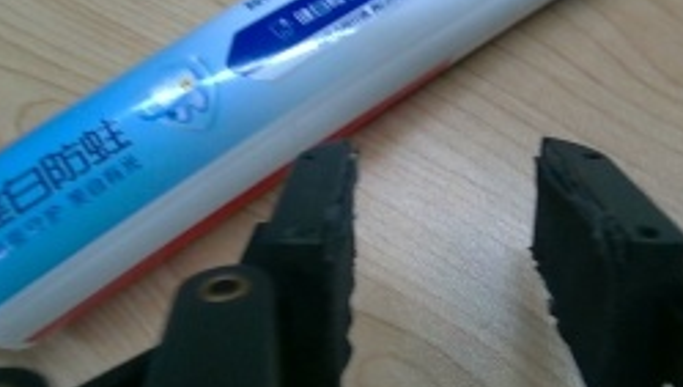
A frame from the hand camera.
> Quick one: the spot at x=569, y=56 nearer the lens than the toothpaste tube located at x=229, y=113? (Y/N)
N
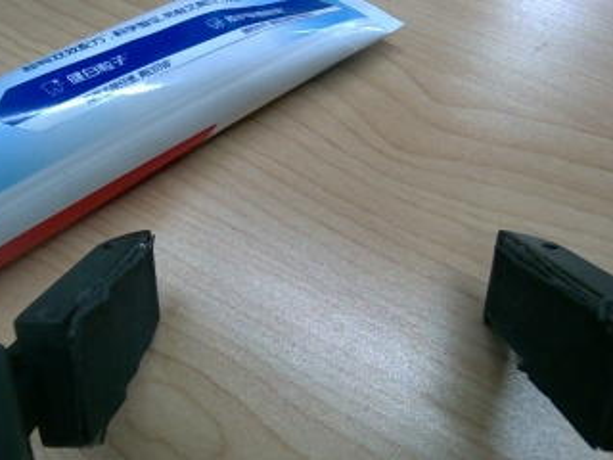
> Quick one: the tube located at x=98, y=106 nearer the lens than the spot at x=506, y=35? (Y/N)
Y
